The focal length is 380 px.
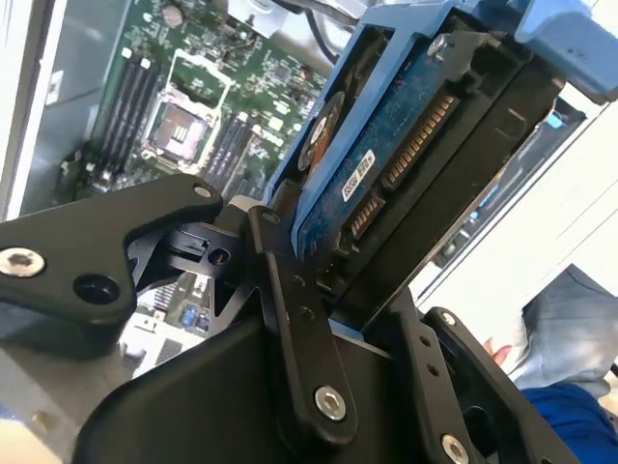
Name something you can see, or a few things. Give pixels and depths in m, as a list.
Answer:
- disk (386, 164): 0.090 m

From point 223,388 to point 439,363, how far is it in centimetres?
5.2

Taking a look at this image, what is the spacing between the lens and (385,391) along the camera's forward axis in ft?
0.270

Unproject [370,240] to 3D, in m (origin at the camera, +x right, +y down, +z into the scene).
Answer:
(0.015, 0.001, 0.095)

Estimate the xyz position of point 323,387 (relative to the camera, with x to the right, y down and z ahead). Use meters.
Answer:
(0.002, 0.026, 0.065)

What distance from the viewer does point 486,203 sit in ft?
1.226

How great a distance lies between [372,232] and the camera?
3.73 inches

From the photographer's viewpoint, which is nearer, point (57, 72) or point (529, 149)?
point (57, 72)

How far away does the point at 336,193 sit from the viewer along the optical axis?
0.109 m

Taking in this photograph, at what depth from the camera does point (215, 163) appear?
0.481 metres

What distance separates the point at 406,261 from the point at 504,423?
4.4 cm

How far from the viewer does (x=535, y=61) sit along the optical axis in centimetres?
7.4

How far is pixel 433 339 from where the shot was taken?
9.6 cm

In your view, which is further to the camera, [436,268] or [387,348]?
[436,268]

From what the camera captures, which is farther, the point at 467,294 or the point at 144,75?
the point at 467,294

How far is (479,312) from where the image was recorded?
2.141 ft

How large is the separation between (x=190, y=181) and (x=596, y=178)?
0.613 m

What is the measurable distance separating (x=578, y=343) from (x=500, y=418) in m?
1.110
